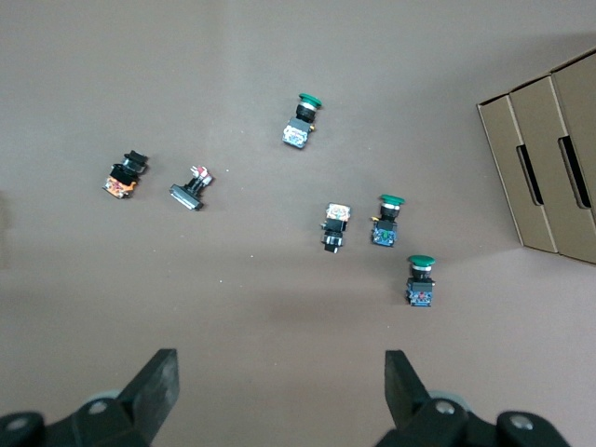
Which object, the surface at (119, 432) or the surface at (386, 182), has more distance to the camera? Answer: The surface at (386, 182)
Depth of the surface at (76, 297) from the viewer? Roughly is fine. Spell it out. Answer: Twenty-four inches
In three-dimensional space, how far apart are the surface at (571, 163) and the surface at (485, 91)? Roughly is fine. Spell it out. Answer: Eight inches
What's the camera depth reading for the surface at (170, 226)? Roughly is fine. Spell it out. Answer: Twenty-three inches
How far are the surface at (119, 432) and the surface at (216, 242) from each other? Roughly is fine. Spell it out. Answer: Twenty inches
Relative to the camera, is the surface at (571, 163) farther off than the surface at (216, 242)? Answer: No
